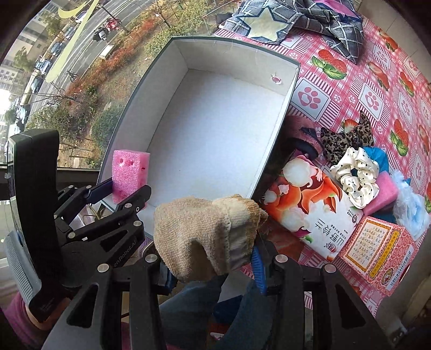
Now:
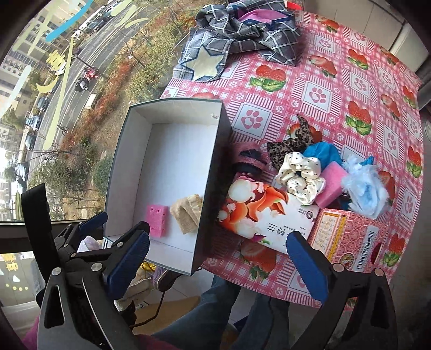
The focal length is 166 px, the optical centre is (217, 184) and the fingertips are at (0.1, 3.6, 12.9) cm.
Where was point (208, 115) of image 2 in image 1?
[268, 75]
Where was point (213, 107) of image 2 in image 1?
[283, 67]
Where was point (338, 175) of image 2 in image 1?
[388, 187]
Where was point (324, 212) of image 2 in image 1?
[367, 219]
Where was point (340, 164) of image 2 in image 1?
[387, 176]
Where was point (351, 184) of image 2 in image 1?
[409, 201]
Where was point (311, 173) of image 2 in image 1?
[370, 176]
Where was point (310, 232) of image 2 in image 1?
[350, 237]
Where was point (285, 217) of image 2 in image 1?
[334, 215]
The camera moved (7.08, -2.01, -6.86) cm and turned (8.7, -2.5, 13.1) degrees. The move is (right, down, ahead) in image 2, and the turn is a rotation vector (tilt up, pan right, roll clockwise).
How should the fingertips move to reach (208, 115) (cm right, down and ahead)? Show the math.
Same point in image 1: (268, 75)
Lens distortion: too large to triangulate
Depth ≈ 30.9 cm
Right of the camera ≈ -1.8 cm
Down from the camera ≈ -13.5 cm
Offset = (right, down, depth) − fingertips = (-1.8, -13.5, 30.9) − (0.1, 3.6, 12.9) = (-1.9, -17.1, 18.0) cm
Would closing now pinch that exact spot? no
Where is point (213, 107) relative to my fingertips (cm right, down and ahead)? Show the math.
Same point in image 1: (283, 67)
Lens distortion: too large to triangulate
Depth ≈ 27.0 cm
Right of the camera ≈ -0.7 cm
Down from the camera ≈ -13.5 cm
Offset = (right, down, depth) − fingertips = (-0.7, -13.5, 27.0) − (0.1, 3.6, 12.9) = (-0.8, -17.1, 14.1) cm
Would closing now pinch that exact spot? no
